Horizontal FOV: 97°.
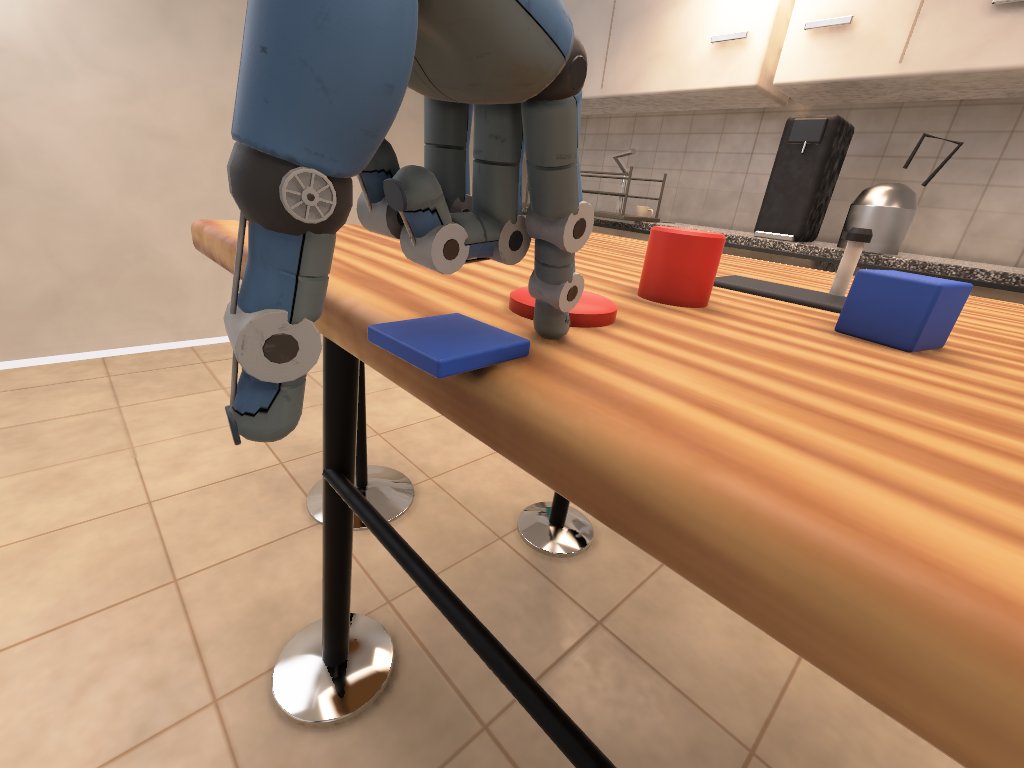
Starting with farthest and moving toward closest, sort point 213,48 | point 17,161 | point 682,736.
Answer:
point 213,48 > point 17,161 > point 682,736

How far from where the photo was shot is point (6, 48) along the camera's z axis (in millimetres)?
1939

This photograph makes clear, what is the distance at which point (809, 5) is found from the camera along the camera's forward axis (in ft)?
6.59

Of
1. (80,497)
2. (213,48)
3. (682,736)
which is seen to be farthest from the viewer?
(213,48)

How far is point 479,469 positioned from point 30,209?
2.46m

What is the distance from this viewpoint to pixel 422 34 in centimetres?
17.6

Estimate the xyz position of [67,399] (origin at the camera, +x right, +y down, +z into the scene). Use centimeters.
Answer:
(-194.9, 6.8, 199.0)

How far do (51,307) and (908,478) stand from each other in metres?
3.31

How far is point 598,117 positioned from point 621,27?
32.35 inches

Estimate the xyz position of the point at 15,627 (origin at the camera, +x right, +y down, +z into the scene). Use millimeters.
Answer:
(-1142, 560, 1044)

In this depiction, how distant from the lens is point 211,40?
7.775ft

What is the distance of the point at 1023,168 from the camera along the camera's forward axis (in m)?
2.02

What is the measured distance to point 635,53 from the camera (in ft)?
8.55

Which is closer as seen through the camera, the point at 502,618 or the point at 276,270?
the point at 276,270

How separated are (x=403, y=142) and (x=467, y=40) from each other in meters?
3.56

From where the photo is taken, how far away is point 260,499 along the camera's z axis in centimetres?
152.6

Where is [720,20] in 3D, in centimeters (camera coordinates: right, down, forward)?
(104.2, -181.6, 226.8)

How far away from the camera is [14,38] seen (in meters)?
1.94

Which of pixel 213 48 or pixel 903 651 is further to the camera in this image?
pixel 213 48

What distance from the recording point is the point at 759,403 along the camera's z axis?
22.8 centimetres

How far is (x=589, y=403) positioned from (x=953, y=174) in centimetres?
303.4

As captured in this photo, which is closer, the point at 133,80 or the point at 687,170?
the point at 133,80

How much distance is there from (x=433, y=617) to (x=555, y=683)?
0.34m
